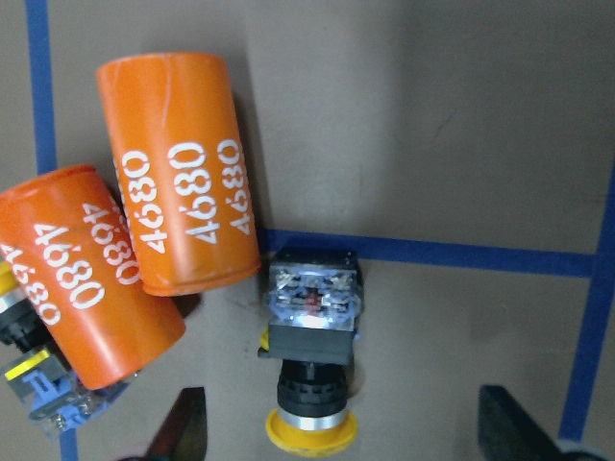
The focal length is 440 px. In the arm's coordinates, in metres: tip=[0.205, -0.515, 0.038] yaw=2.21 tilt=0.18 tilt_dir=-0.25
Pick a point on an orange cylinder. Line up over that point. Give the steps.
Orange cylinder: pixel (64, 240)
Going straight down, the gripper lands at: (347, 367)
Gap right in the picture ~ -0.100 m
Gap up in the picture ~ 0.055 m
Picture right, in the arm's axes = (cos(yaw), sin(yaw)) = (cos(2.21), sin(2.21)) = (-0.597, 0.803)
Picture up, in the arm's axes = (-sin(yaw), cos(yaw)) = (-0.803, -0.597)
Move = gap right * picture right + gap up * picture up = -0.100 * (-0.597, 0.803) + 0.055 * (-0.803, -0.597) = (0.016, -0.113) m
Goal = tip + move = (0.205, -0.515) + (0.016, -0.113) = (0.221, -0.628) m
Distance to move = sqrt(0.016**2 + (-0.113)**2) = 0.114 m
Lined up already (within 0.02 m)? 0.114 >= 0.02, so no
